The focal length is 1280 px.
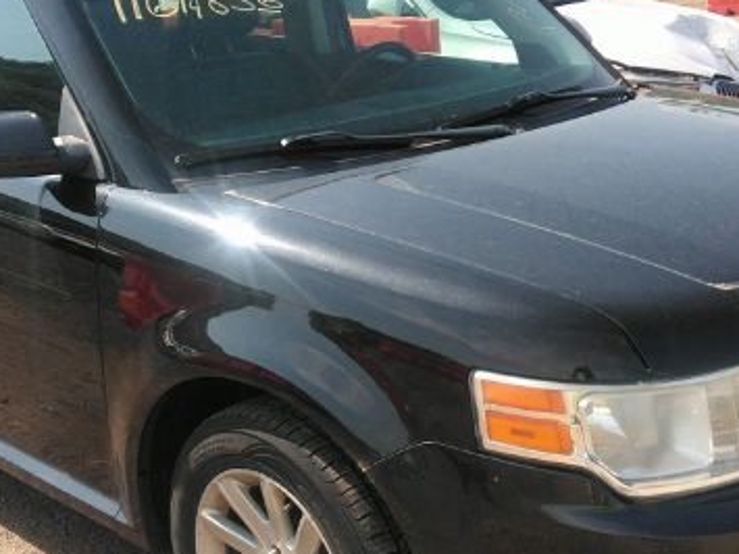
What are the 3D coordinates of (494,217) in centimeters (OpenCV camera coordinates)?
(26, -12, 266)

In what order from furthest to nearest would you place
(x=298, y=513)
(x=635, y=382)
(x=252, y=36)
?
(x=252, y=36), (x=298, y=513), (x=635, y=382)

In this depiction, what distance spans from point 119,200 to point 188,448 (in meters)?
0.60

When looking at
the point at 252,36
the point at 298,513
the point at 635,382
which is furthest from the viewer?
the point at 252,36

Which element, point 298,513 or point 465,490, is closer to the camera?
point 465,490

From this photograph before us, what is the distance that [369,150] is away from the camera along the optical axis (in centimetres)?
308

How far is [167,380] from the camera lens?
9.43ft

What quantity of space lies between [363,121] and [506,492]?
122 centimetres

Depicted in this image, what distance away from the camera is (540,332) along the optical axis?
90.9 inches

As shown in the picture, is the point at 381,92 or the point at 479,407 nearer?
the point at 479,407

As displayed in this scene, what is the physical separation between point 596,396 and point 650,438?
0.43 feet

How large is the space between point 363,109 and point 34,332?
1.02 meters

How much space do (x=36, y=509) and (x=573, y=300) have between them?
2453mm

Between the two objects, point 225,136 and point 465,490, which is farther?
point 225,136

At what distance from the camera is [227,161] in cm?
302

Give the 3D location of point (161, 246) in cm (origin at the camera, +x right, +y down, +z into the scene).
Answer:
(-47, -7, 286)

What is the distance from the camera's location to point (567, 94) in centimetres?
362

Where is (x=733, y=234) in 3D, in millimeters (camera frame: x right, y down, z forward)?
(735, -85, 2609)

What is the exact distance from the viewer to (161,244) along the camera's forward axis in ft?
9.38

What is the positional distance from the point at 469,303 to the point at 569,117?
1.19 metres

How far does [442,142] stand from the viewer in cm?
314

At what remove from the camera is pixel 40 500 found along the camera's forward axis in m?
4.22

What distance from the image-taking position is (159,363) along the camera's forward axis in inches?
114
